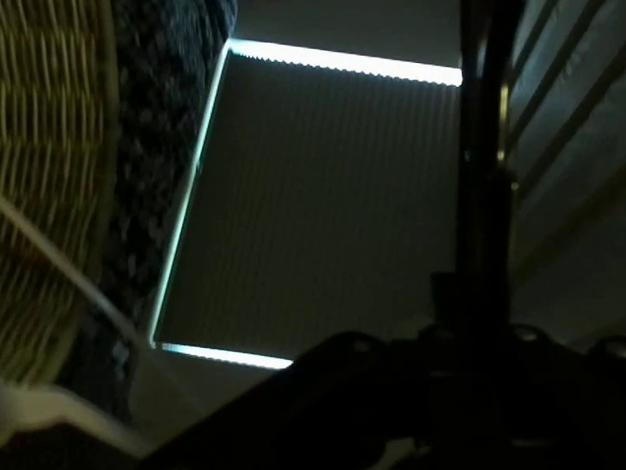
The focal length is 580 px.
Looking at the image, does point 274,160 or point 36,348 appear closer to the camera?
point 36,348

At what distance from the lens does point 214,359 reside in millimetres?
1143

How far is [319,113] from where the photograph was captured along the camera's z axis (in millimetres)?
1256

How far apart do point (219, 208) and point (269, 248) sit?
136mm

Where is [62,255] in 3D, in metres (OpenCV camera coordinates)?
(-0.146, 0.012, 0.347)

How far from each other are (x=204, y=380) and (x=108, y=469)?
45.1 cm

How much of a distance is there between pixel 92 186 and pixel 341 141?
35.83 inches

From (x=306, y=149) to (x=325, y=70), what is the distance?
0.629 feet

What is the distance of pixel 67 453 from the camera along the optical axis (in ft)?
1.993

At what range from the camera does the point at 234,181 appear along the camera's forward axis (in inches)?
48.41

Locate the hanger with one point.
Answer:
[25, 226]

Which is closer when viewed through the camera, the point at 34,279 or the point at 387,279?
the point at 34,279

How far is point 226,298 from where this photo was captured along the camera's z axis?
117.3cm

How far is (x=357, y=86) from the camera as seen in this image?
1.270 m

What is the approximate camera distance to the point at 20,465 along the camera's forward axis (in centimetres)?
54.3

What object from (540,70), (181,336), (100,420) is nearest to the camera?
(100,420)

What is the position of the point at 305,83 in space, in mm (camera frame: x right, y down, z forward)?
(-15, -335, 1278)

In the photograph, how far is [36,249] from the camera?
1.128 feet
